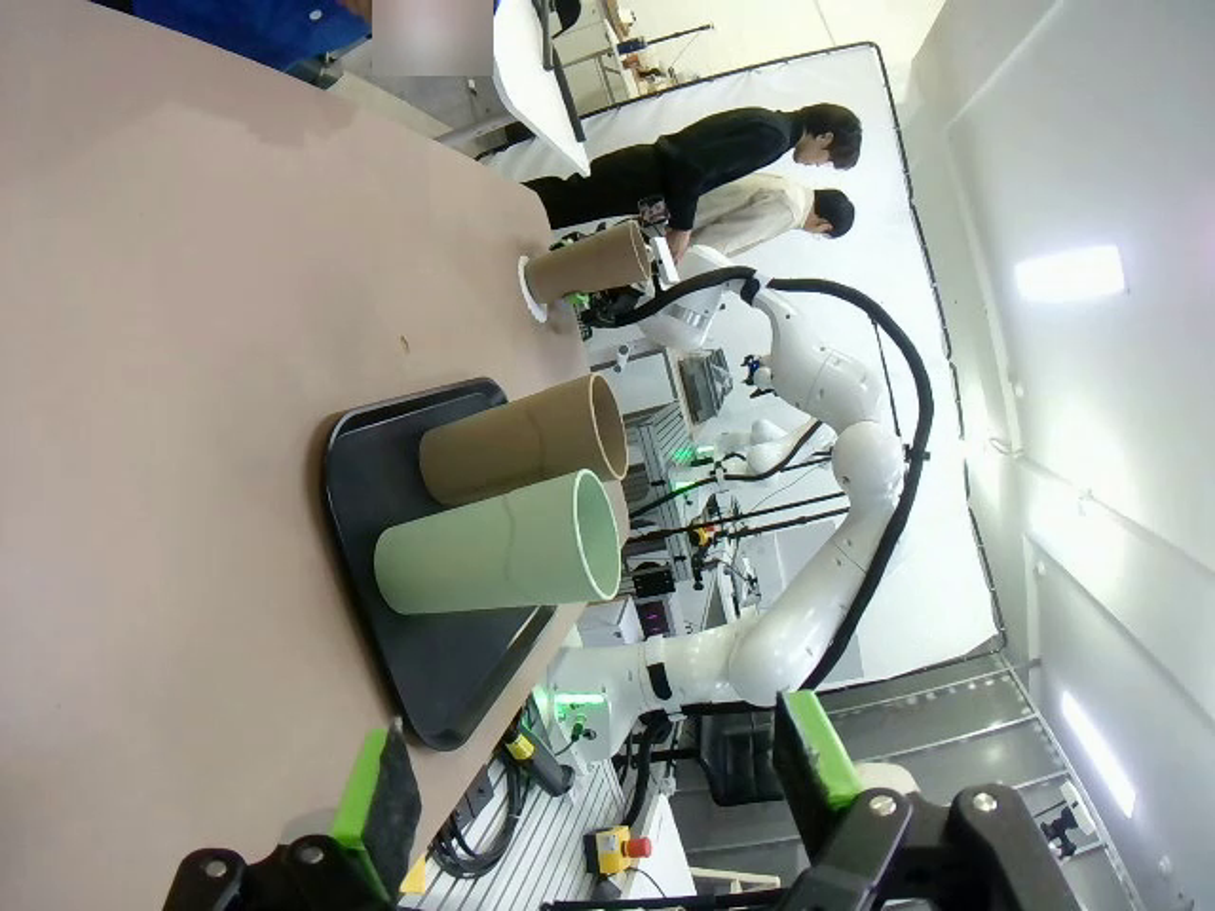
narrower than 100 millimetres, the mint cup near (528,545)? yes
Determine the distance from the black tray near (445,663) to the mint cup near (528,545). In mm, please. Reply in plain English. I get 178 millimetres.
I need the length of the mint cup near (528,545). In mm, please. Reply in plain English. It comes to about 165 millimetres.
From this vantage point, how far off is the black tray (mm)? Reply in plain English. That's 523 millimetres.
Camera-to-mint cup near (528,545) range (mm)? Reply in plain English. That's 406 millimetres.
